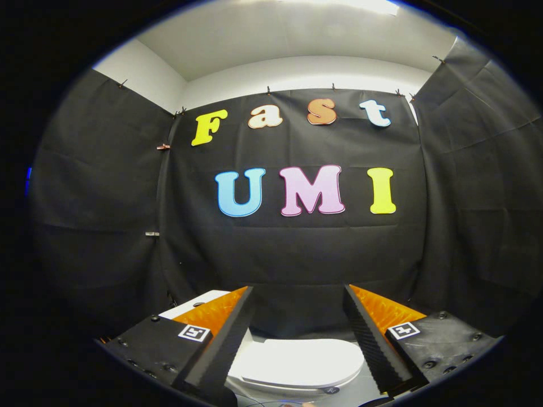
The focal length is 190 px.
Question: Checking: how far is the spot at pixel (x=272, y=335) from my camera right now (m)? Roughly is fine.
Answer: 0.93 metres

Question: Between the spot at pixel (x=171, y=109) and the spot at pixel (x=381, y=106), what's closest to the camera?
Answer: the spot at pixel (x=381, y=106)

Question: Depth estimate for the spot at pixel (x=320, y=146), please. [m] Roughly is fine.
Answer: 1.12 metres

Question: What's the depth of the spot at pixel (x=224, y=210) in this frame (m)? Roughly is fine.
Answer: 1.13 metres

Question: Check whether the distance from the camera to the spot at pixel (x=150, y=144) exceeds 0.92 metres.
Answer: yes

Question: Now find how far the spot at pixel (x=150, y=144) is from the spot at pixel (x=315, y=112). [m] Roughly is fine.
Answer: 1.46 metres

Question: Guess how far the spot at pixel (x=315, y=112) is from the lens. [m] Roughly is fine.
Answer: 1.23 metres

